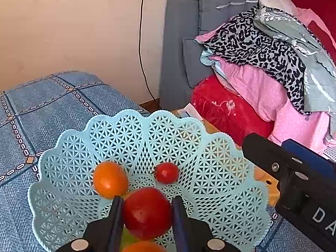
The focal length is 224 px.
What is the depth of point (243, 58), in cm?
109.1
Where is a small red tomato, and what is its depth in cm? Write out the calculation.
Location: (166, 173)
Edges: (154, 173), (179, 173)
Size in pixels = 179 - 154 = 25 px
Real size: about 2.8 cm
Distance = focal length * real size / size in pixels = 224 * 2.8 / 25 = 25.1 cm
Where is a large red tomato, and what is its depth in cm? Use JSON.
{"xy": [148, 213], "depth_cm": 10.9}
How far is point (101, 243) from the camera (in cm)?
8.2
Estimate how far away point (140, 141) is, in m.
0.277
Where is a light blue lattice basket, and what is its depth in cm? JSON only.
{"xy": [72, 160], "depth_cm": 23.2}
